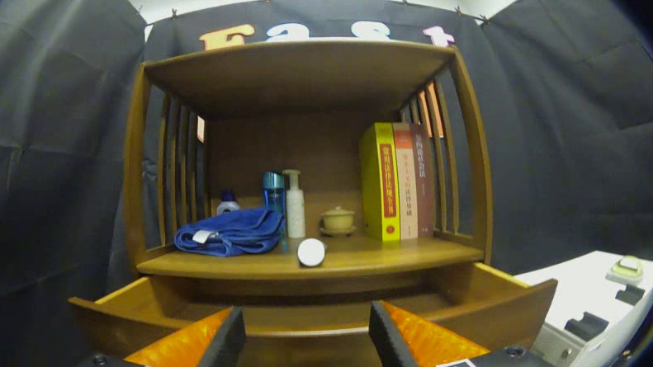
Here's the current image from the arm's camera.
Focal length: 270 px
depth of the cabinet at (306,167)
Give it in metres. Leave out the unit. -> 0.715
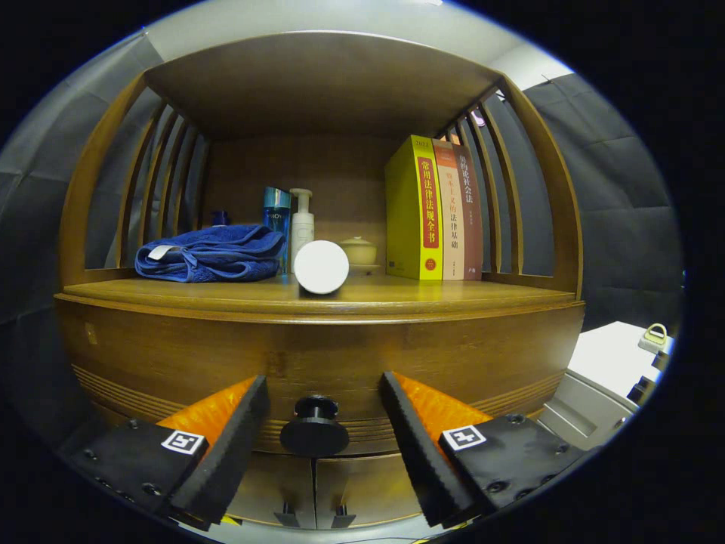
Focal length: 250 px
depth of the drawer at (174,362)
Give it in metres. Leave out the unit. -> 0.126
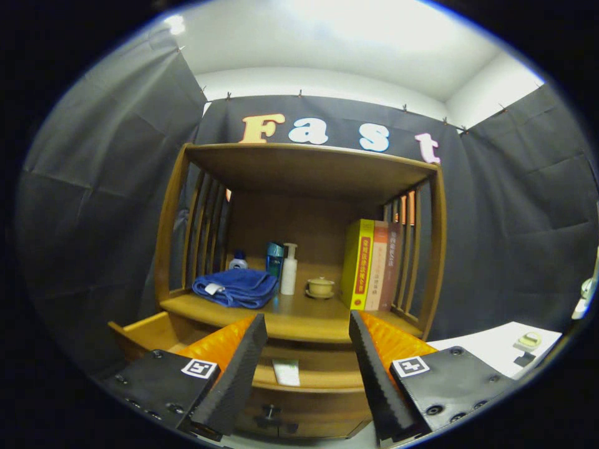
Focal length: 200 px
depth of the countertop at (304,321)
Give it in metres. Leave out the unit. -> 0.393
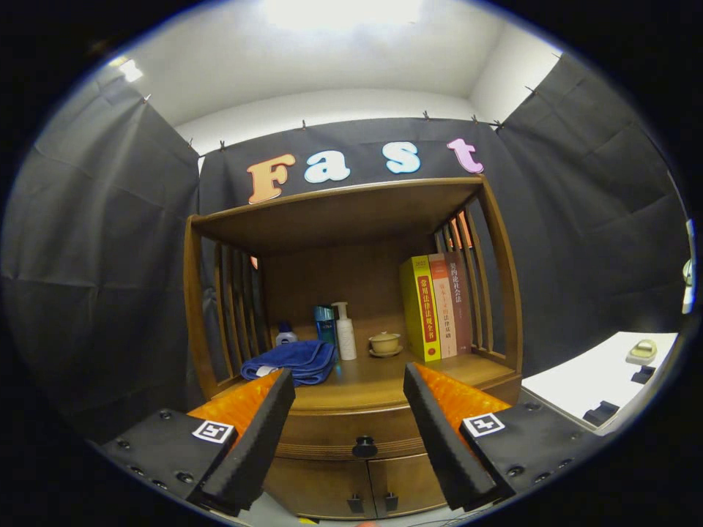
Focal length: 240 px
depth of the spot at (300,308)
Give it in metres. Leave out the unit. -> 0.713
